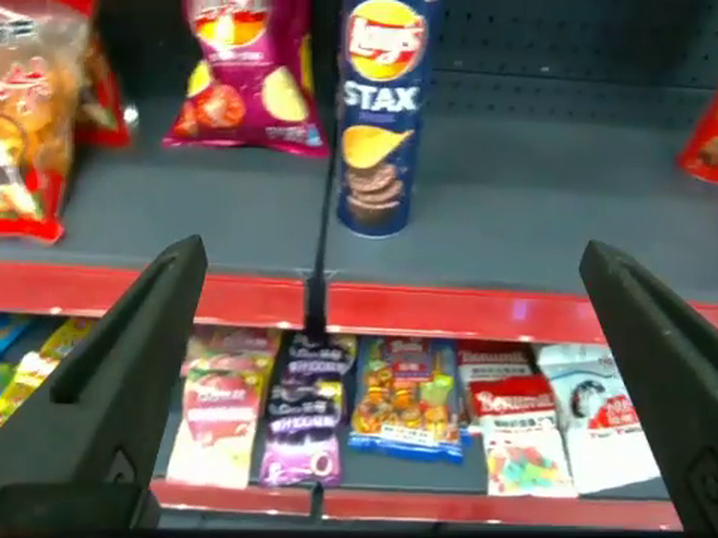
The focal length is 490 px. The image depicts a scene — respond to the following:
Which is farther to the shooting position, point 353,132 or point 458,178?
point 458,178

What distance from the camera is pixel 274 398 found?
73.9cm

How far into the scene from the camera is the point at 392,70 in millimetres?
327

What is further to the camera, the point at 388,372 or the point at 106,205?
the point at 388,372

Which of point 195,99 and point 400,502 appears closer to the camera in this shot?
point 195,99

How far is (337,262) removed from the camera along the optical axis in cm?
39.3

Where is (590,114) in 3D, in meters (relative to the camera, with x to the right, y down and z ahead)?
(0.283, -0.189, 0.602)

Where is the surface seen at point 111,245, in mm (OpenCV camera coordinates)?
(-194, -18, 388)

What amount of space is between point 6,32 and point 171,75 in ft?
0.579

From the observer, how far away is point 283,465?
667mm

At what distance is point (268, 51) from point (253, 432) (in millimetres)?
494

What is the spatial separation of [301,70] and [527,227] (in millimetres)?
275

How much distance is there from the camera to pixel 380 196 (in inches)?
15.40

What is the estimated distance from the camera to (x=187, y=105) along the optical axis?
0.495 m

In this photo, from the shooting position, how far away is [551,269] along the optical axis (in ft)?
1.313

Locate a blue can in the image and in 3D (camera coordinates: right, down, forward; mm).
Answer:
(379, 121), at (15, -104, 351)

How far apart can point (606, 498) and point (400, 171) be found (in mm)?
591

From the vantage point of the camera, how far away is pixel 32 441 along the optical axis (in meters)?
0.071
